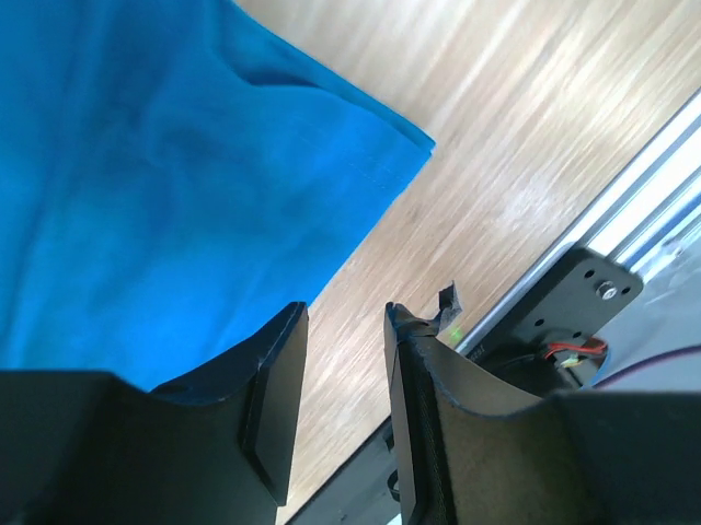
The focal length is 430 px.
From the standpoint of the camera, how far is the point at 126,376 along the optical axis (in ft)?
0.687

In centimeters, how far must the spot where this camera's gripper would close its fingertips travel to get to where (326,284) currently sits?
6.0

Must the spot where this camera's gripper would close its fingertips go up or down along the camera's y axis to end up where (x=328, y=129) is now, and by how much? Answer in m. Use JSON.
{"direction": "up", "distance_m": 0.066}

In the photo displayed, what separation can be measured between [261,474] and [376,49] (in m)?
0.132

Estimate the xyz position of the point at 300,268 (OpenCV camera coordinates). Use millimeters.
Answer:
(-23, 3, 195)

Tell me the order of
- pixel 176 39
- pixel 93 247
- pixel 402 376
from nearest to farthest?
pixel 402 376
pixel 176 39
pixel 93 247

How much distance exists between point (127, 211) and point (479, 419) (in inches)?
6.04

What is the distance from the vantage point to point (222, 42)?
131 millimetres

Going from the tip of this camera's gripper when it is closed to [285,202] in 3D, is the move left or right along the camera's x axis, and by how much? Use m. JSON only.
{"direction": "left", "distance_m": 0.024}

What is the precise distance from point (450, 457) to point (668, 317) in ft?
1.064

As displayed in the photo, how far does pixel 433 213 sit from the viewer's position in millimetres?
196

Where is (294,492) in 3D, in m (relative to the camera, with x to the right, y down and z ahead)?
(-0.046, 0.184, 0.339)

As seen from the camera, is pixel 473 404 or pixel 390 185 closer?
pixel 473 404

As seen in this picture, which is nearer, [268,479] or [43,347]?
[268,479]

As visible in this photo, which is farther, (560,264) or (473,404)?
(560,264)

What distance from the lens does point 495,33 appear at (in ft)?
0.497

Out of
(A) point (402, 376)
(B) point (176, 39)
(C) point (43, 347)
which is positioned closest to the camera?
(A) point (402, 376)

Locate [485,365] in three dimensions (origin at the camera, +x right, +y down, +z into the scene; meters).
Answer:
(0.082, 0.064, 0.264)

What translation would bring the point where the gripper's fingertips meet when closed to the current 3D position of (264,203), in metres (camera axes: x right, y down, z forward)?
(-0.032, -0.041, 0.020)

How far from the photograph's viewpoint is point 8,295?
0.553ft

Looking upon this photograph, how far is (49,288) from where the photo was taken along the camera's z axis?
171mm

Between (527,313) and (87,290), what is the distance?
0.225 metres

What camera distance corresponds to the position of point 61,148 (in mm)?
139

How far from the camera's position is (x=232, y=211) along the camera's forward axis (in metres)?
0.168

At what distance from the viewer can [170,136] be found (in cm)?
14.5

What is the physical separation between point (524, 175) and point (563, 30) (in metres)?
0.060
